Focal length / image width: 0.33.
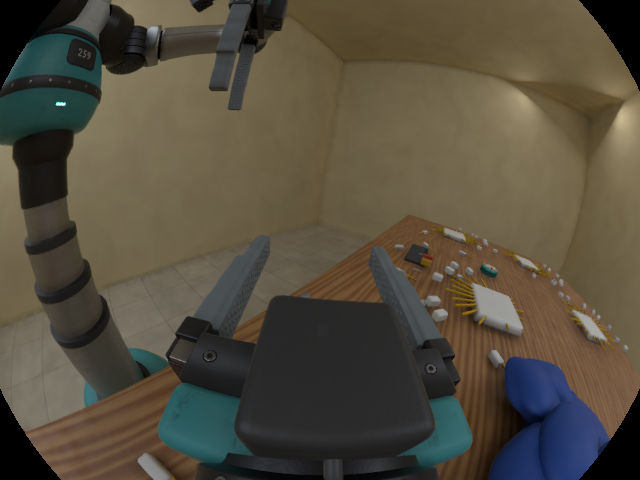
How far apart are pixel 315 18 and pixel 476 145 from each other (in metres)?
2.393

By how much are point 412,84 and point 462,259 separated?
2.672 meters

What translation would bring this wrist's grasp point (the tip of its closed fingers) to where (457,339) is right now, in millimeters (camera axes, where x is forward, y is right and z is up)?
(110, 231, -159)

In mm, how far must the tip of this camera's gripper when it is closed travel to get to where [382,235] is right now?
652

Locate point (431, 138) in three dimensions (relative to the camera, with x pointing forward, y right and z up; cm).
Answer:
(220.7, 140.0, 127.4)

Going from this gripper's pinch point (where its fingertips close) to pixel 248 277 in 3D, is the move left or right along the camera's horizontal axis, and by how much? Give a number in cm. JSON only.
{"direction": "left", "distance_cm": 4.0}

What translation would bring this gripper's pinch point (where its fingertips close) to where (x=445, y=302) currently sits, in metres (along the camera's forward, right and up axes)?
(0.218, 0.268, -0.125)

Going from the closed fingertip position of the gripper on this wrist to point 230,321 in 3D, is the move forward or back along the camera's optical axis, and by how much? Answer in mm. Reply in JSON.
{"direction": "back", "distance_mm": 84}

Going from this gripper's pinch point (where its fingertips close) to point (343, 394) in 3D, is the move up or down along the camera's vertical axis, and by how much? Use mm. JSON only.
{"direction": "down", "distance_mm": 16}

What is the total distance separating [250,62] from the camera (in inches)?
7.89

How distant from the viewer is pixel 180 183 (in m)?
1.389

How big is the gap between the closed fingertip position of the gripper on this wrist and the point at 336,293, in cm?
22.9

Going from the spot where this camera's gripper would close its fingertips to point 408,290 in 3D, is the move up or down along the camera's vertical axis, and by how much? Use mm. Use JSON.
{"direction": "down", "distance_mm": 20}

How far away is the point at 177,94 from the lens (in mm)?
1058

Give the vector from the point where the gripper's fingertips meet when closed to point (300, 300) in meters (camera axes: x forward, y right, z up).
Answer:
(-0.121, -0.005, -0.006)

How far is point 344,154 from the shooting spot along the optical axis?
2.895 metres

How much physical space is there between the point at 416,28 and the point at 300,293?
267.6 cm

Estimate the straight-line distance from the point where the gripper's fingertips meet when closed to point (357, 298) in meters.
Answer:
0.235

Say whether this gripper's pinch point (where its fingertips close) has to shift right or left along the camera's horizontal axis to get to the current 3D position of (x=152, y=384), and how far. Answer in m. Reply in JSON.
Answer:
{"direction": "left", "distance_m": 0.177}

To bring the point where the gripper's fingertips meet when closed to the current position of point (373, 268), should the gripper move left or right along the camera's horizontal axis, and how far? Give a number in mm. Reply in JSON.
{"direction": "right", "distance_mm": 40}
